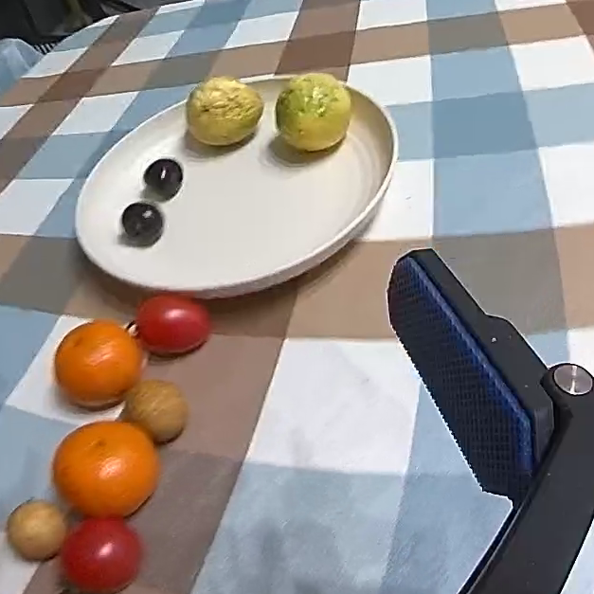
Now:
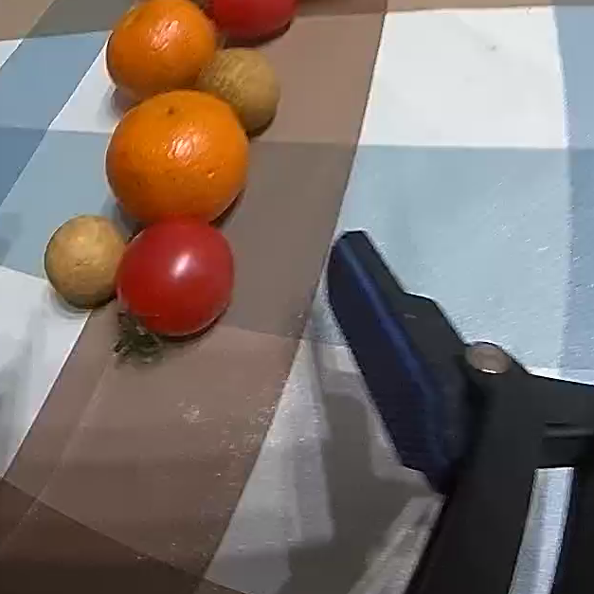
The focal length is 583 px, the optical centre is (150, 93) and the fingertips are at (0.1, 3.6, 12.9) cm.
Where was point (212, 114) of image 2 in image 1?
[131, 448]
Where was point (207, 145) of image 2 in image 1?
[125, 473]
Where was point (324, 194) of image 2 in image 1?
[214, 498]
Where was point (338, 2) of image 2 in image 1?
[248, 321]
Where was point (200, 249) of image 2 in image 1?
[117, 542]
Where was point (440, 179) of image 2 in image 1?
[303, 492]
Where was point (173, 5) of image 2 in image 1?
[109, 334]
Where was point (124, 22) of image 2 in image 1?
[68, 339]
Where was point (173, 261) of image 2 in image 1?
[98, 549]
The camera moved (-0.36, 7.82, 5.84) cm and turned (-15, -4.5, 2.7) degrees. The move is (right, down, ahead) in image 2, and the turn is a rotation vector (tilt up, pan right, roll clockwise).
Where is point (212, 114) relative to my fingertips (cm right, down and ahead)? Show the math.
Same point in image 1: (131, 448)
Lens distortion: too large to triangulate
Depth by eye ~ 17.4 cm
Right of the camera = (x - centre x) * depth / focal length = (212 - 150) * 17.4 / 583 = 1.9 cm
Down from the camera = (y - centre y) * depth / focal length = (114 - 93) * 17.4 / 583 = 0.6 cm
Offset = (right, down, depth) - fingertips = (1.9, 0.6, 17.4) - (0.1, 3.6, 12.9) = (1.8, -3.0, 4.5) cm
Is that point where the fingertips would close? no
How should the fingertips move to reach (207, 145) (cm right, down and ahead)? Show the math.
Same point in image 1: (125, 473)
Lens distortion: too large to triangulate
Depth by eye ~ 16.8 cm
Right of the camera = (x - centre x) * depth / focal length = (207 - 150) * 16.8 / 583 = 1.6 cm
Down from the camera = (y - centre y) * depth / focal length = (145 - 93) * 16.8 / 583 = 1.5 cm
Offset = (right, down, depth) - fingertips = (1.6, 1.5, 16.8) - (0.1, 3.6, 12.9) = (1.5, -2.1, 3.9) cm
Is that point where the fingertips would close? no
